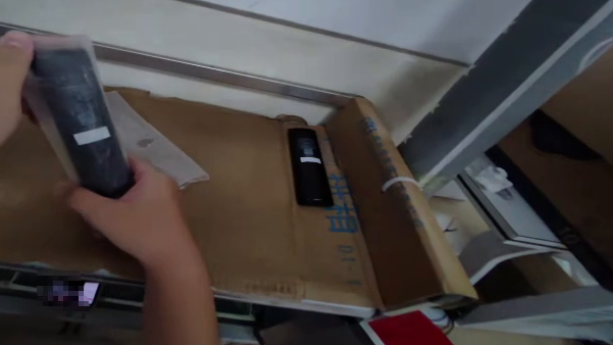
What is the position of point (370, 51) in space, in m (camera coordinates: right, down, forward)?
(0.088, -0.220, 0.445)

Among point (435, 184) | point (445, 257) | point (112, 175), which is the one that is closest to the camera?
point (112, 175)

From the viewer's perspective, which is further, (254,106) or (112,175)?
(254,106)

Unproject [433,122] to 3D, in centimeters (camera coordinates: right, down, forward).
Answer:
(14.2, -8.0, 41.2)

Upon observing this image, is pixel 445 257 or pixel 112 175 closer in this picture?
pixel 112 175

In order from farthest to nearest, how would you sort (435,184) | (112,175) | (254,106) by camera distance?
(254,106)
(435,184)
(112,175)

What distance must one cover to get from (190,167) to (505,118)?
33.7cm

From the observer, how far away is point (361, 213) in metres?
0.42

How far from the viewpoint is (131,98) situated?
427 millimetres

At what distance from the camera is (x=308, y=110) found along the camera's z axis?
533 mm

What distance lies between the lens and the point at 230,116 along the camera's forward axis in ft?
1.60

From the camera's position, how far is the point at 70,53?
181 millimetres

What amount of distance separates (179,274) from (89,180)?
12.1 centimetres

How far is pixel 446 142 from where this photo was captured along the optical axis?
0.41 metres

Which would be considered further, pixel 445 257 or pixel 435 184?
pixel 435 184

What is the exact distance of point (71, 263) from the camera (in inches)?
10.49

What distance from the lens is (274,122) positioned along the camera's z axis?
513 millimetres

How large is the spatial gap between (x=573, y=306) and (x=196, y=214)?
103.0 centimetres

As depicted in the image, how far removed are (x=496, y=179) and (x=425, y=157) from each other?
14.6 cm

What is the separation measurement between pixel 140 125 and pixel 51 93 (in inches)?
7.92

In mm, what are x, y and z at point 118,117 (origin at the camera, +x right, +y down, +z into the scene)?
(-249, -92, 379)

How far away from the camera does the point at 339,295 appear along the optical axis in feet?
1.16

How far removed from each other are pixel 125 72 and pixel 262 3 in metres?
0.23
